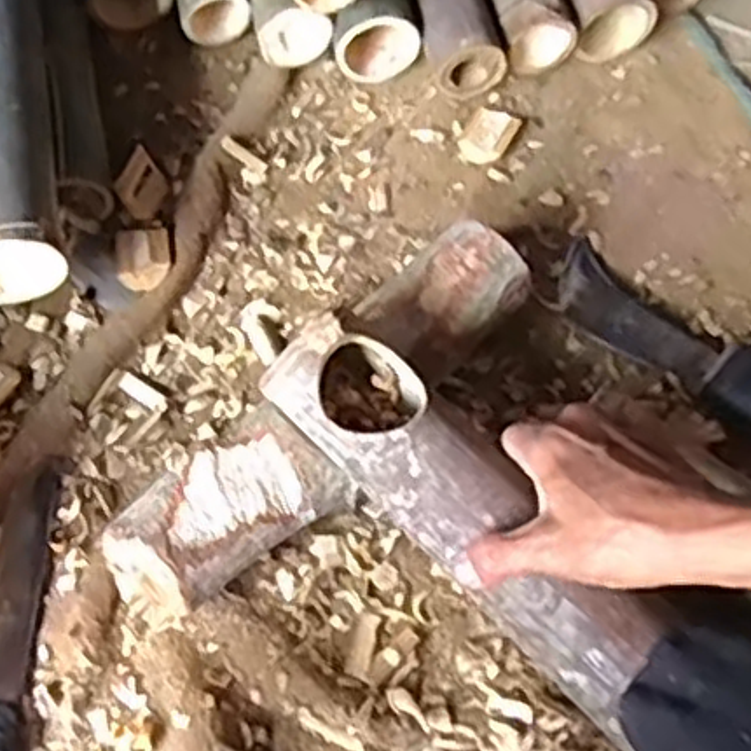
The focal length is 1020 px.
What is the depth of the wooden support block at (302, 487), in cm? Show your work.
Edge pixels: (126, 599), (518, 254)
Actual size ≈ 34.2 cm
Size in pixels = √((518 − 126)² + (599 − 254)²) = 522 px
Depth = focal length × actual size ÷ size in pixels = 1020 × 34.2 ÷ 522 = 66.8 cm
